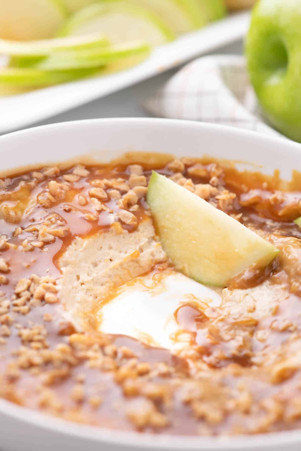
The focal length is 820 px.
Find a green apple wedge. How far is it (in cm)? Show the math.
Location: (90, 57)
Edges: (22, 66), (150, 48)
Span in the image = sqrt((150 - 22)**2 + (66 - 48)**2) = 129 px
Real span ~ 7.4 cm
Depth = focal length * real span / span in the image = 820 * 7.4 / 129 = 47.0 cm
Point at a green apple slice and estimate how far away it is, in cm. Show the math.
Location: (203, 235)
Edges: (147, 194), (264, 266)
Span in the image = sqrt((264 - 147)**2 + (266 - 194)**2) = 137 px
Real span ~ 5.8 cm
Depth = focal length * real span / span in the image = 820 * 5.8 / 137 = 34.7 cm
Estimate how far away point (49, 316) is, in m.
0.31
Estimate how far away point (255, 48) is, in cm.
45.2
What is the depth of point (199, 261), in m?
0.35
